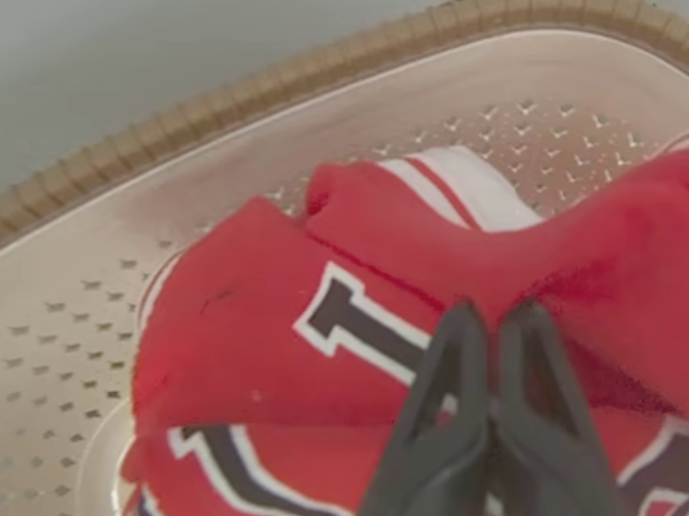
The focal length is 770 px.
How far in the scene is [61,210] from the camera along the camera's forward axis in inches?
9.12

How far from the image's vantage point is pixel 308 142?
0.241 meters

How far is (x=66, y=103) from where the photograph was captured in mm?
302

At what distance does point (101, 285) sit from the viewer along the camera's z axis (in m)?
0.263

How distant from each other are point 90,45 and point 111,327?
94 millimetres

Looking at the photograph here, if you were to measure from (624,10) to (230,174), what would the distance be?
125 millimetres

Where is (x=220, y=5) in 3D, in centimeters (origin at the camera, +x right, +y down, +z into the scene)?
(-4.1, -8.6, 27.9)

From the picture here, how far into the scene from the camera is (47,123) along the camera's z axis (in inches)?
12.22

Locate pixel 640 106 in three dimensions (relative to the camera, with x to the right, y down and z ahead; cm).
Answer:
(9.6, -5.1, 24.3)

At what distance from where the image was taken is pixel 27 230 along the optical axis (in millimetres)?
231

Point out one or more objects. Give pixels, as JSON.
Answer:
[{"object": "red jersey", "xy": [252, 350]}, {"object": "basket", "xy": [34, 187]}]

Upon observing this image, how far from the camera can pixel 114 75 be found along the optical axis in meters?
0.297

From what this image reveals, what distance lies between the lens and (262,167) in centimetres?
24.3
